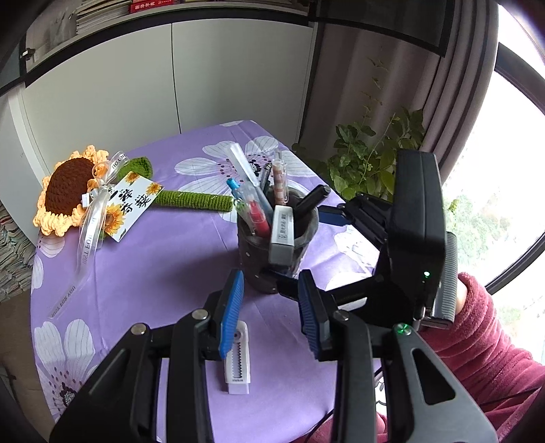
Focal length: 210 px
Suppose the purple flowered cloth at (x=176, y=256) gets flicked horizontally so it crosses the whole picture before leaving. Does it go left or right? Right
In a per-half count of items, which half's total, left or right, does the purple flowered cloth at (x=176, y=256) add to? Left
